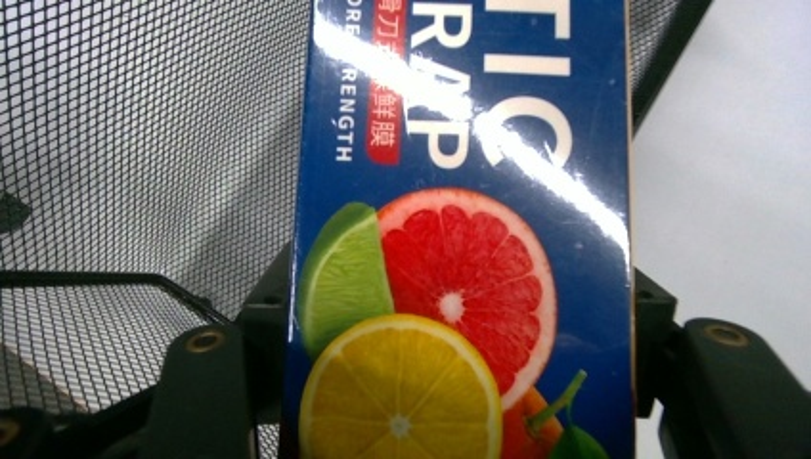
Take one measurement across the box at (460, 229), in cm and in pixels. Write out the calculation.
Actual span ≈ 5.7 cm
Edge pixels: (295, 229), (628, 229)
Span in the image = 628 − 295 = 333 px
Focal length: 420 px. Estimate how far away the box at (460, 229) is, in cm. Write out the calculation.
Distance from the camera = focal length × actual span ÷ span in the image = 420 × 5.7 ÷ 333 = 7.2 cm
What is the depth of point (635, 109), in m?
0.170
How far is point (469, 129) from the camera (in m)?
0.071
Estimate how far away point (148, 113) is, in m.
0.252
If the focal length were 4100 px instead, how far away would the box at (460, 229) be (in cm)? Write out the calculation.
Distance from the camera = focal length × actual span ÷ span in the image = 4100 × 5.7 ÷ 333 = 70.2 cm
